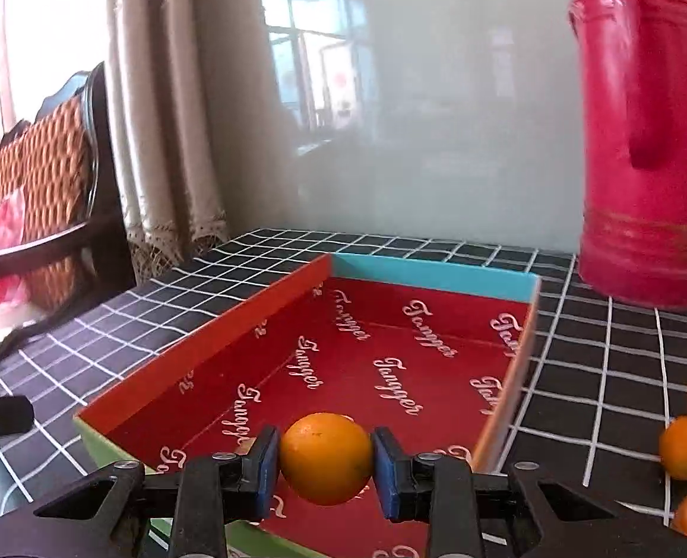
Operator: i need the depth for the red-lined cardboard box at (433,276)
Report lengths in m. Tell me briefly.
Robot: I'd estimate 0.311m.
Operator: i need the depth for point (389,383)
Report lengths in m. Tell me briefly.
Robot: I'd estimate 0.270m.
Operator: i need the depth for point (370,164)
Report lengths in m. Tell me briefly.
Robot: I'd estimate 0.605m.
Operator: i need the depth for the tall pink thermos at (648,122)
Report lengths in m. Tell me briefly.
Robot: I'd estimate 0.277m.
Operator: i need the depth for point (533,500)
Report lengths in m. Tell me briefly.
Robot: I'd estimate 0.069m.
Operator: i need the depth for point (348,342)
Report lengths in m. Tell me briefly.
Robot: I'd estimate 0.324m.
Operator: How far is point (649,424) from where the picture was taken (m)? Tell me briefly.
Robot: Around 0.201m.
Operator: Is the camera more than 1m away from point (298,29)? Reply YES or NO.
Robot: NO
